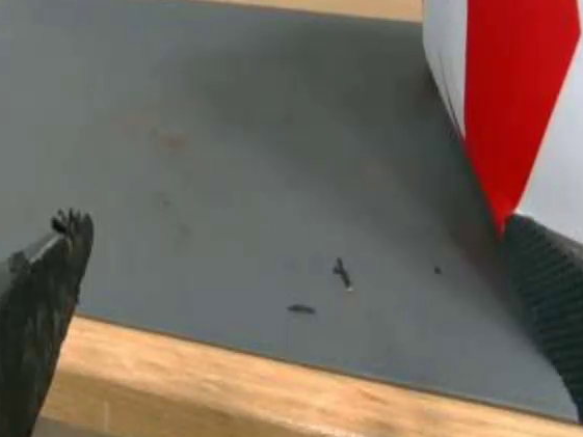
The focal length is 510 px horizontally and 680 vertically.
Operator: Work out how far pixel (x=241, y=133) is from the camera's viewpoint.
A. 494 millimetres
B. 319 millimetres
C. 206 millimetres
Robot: B
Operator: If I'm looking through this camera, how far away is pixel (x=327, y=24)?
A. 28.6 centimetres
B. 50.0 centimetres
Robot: B
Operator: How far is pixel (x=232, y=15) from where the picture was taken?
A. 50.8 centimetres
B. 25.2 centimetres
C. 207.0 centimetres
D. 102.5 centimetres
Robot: A
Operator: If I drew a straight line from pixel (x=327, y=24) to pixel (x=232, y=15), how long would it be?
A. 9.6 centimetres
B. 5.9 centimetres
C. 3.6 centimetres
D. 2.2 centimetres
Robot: A
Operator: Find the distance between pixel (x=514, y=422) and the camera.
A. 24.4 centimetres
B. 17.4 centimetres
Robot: B
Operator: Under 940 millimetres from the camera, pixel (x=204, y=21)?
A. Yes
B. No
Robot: A
